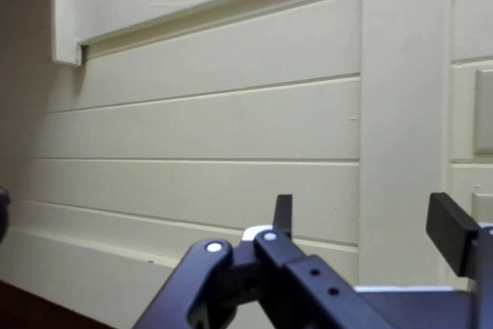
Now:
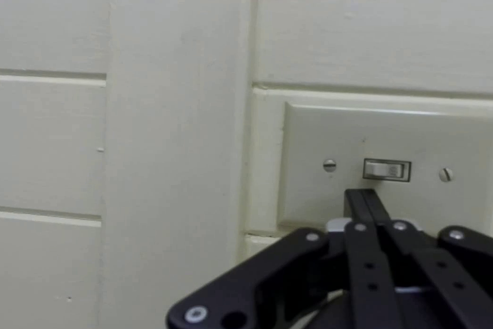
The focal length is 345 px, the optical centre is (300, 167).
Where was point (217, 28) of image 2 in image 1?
[427, 31]
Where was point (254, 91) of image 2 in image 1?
[452, 66]
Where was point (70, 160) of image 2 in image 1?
[335, 126]
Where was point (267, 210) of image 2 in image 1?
[466, 144]
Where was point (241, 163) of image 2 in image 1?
[447, 112]
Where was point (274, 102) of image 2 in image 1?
[468, 71]
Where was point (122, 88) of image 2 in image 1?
[369, 78]
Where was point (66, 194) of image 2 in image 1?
[333, 147]
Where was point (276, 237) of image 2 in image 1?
[472, 163]
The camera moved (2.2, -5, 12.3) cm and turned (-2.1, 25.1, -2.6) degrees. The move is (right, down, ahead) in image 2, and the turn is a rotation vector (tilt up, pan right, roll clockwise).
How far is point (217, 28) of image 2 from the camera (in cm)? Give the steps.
Match in image 1: (427, 31)
Lens distortion: small
Corrected for the turn = (427, 31) rotated by (2.1, -25.1, 2.6) degrees = (277, 27)
Parallax in x = 277 - 217 = 60 px
Pixels from centre = 277 - 300 = -23 px
Depth = (focal length × move right - pixels from centre × move ahead) / parallax = (345 × 2.2 - (-23) × 12.3) / 60 = (759 - (-282.9)) / 60 = 1041.9 / 60 = 17.4 cm
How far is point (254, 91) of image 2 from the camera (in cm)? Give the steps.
Match in image 1: (452, 66)
Lens distortion: small
Corrected for the turn = (452, 66) rotated by (2.1, -25.1, 2.6) degrees = (297, 65)
Parallax in x = 297 - 254 = 43 px
Pixels from centre = 297 - 300 = -3 px
Depth = (focal length × move right - pixels from centre × move ahead) / parallax = (345 × 2.2 - (-3) × 12.3) / 43 = (759 - (-36.9)) / 43 = 795.9 / 43 = 18.5 cm
